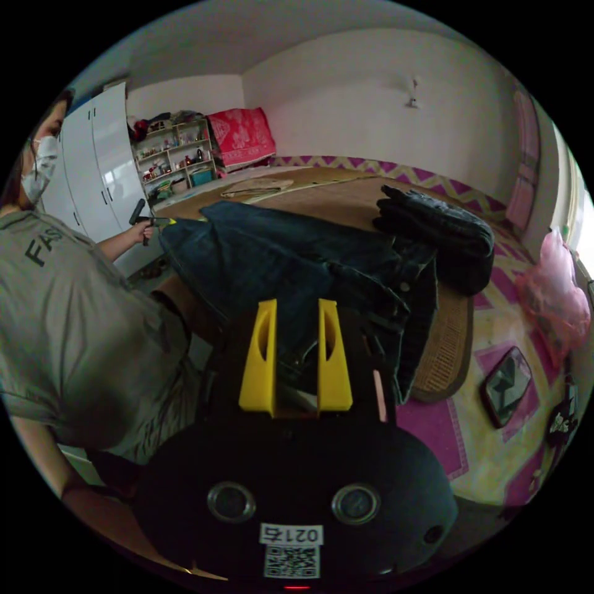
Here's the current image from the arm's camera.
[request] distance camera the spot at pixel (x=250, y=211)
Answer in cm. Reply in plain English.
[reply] That's 75.5 cm.
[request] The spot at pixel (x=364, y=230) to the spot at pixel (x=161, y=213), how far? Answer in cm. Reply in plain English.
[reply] Roughly 160.9 cm.
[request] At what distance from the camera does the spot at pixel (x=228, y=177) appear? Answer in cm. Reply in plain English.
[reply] About 221.9 cm from the camera.
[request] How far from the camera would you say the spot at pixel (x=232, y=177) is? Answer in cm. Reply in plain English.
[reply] 205.5 cm.
